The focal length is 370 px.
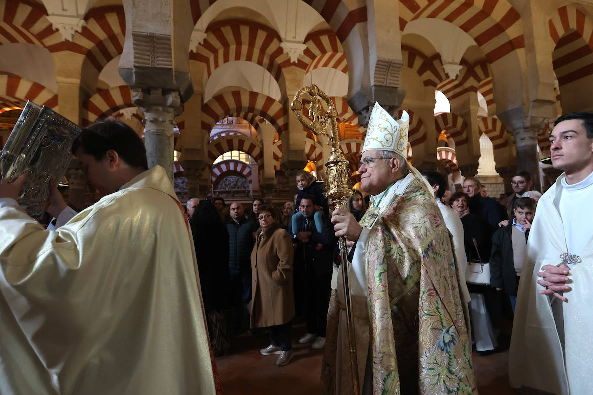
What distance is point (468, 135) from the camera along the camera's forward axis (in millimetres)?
9481

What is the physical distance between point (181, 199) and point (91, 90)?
8.36 metres

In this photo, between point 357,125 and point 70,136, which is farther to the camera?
point 357,125

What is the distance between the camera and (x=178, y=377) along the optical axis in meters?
1.25

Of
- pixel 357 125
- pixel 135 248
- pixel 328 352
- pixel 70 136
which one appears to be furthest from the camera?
pixel 357 125

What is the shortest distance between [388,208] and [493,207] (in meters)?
3.04

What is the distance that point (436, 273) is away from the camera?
4.89 feet

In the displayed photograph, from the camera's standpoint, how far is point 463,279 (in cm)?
234

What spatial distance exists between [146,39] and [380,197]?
3.22m

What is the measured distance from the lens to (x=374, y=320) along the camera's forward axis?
147 cm

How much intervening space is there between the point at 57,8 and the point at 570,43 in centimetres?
907

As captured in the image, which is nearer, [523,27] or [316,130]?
[316,130]

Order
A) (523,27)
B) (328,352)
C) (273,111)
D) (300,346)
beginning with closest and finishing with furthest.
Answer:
1. (328,352)
2. (300,346)
3. (523,27)
4. (273,111)

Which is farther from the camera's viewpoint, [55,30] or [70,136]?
[55,30]

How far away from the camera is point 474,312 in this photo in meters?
3.43

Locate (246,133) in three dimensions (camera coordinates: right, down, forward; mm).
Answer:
(-3194, -4150, 23898)

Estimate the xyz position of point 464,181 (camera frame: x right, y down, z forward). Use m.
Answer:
(2.08, -0.19, 4.42)

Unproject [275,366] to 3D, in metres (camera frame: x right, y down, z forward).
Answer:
(-0.19, 1.55, 3.37)

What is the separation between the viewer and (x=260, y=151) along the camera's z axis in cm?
1670

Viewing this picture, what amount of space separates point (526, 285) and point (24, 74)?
37.2ft

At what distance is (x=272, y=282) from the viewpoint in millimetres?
3570

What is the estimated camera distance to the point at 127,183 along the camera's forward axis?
1.41 meters

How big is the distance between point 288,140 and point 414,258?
6.90 metres
